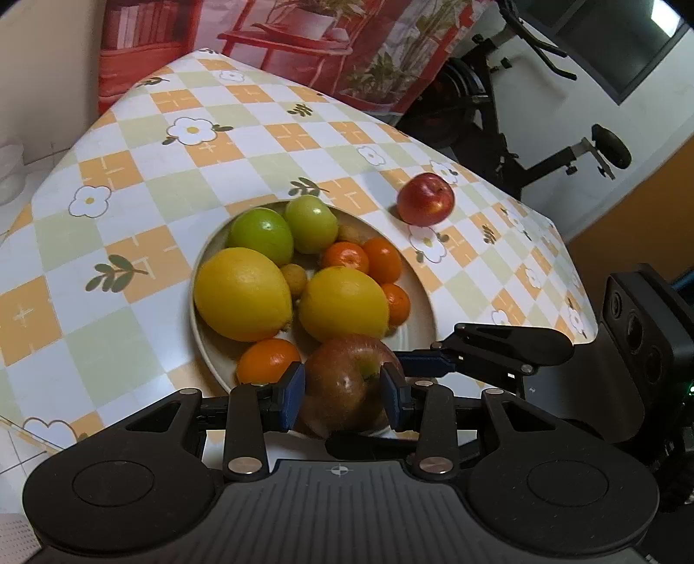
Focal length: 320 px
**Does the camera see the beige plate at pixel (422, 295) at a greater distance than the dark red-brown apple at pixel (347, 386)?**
yes

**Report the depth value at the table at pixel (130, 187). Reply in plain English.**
The table at pixel (130, 187) lies at roughly 22.8 centimetres from the camera.

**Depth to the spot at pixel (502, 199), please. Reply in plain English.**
The spot at pixel (502, 199) is at a depth of 57.2 centimetres.

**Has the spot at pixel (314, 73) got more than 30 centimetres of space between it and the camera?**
yes

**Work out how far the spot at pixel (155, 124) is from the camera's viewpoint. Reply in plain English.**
In this image, the depth of the spot at pixel (155, 124) is roughly 27.4 centimetres.

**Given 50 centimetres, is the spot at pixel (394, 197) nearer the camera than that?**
yes

